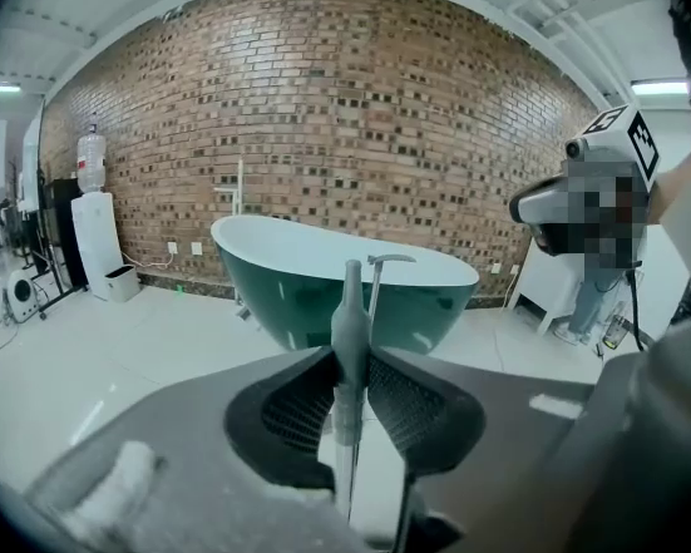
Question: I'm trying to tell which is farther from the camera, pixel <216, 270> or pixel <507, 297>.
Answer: Probably pixel <507, 297>.

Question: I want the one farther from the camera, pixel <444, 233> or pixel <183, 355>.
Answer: I think pixel <444, 233>.

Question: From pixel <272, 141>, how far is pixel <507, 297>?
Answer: The distance is about 2.251 meters.

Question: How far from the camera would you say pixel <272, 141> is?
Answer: The depth is 0.895 meters.

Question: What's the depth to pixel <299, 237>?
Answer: About 1.077 meters from the camera.

